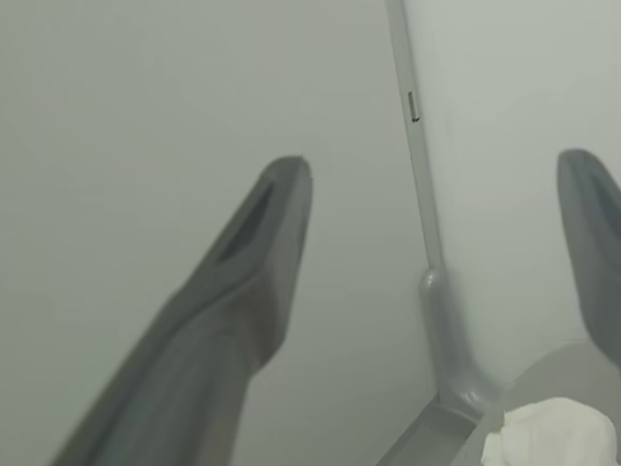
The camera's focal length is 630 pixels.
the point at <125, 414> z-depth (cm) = 7.2
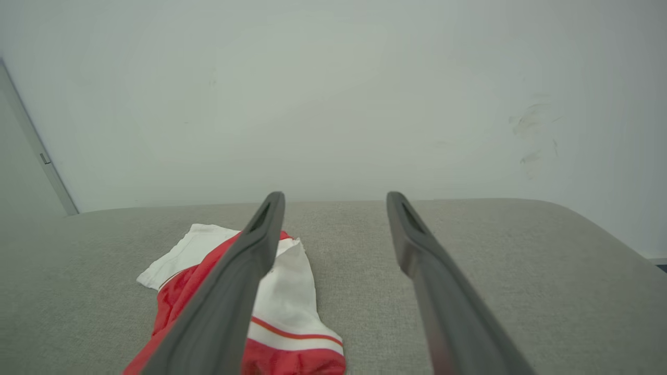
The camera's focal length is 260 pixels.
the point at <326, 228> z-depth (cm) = 39.9
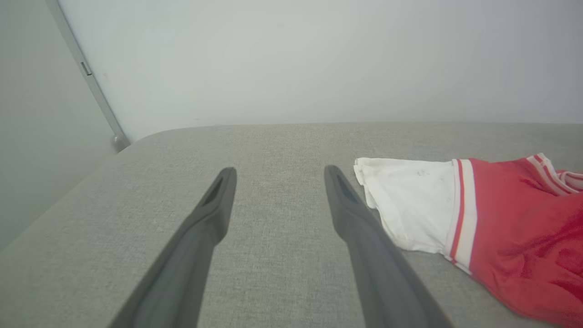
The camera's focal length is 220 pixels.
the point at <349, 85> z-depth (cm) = 56.0
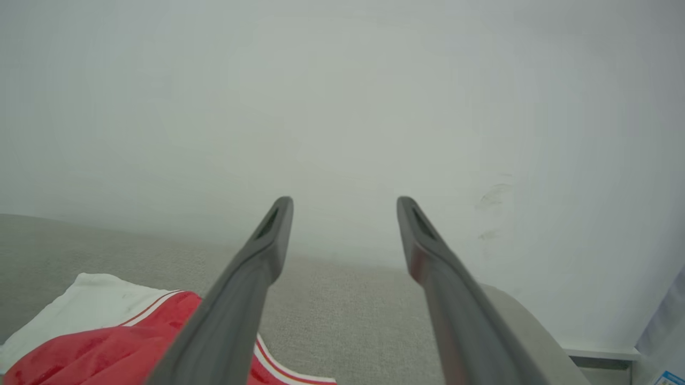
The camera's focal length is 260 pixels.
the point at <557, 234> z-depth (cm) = 60.1
